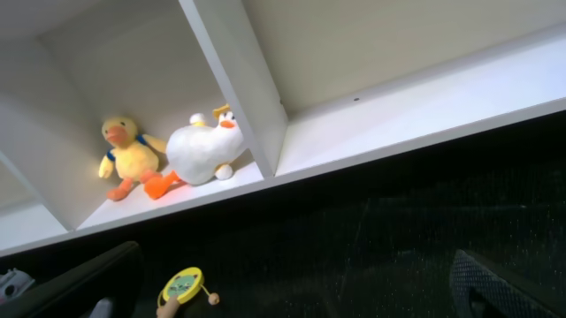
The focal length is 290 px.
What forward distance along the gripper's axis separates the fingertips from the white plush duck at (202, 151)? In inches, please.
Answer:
9.5
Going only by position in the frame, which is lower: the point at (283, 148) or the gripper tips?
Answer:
The gripper tips.
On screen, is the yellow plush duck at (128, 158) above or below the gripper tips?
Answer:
Above.
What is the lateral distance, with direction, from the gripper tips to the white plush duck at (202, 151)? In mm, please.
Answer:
left by 100
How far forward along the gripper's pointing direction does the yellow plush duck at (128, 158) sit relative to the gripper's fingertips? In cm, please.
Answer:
32.4
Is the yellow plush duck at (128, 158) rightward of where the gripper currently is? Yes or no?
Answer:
No.
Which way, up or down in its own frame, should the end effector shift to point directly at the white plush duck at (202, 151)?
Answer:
down
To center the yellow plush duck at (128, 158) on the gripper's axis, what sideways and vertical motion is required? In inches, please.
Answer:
left by 9.6 and down by 5.2
